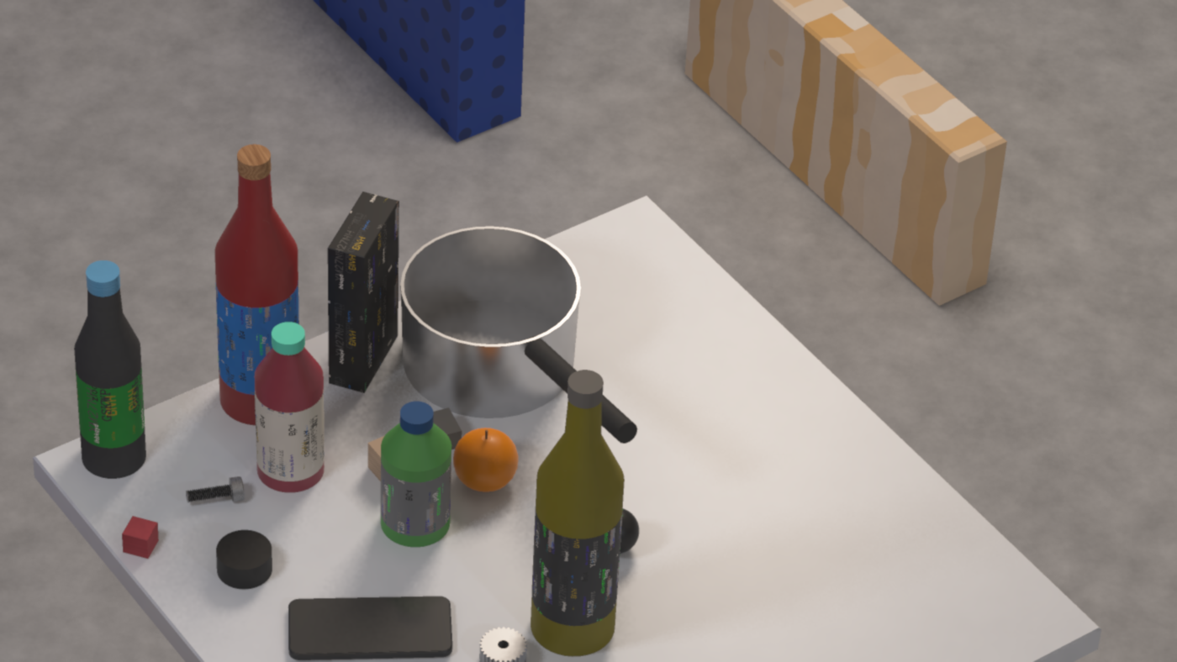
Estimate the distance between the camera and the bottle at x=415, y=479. ~3.49 m
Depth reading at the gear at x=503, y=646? ~3.45 m
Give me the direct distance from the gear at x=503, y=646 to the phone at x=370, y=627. ~0.12 m
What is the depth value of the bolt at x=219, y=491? ~3.57 m
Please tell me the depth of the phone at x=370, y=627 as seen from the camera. ~3.46 m
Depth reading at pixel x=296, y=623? ~3.46 m
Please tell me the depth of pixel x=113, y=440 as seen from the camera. ~3.57 m
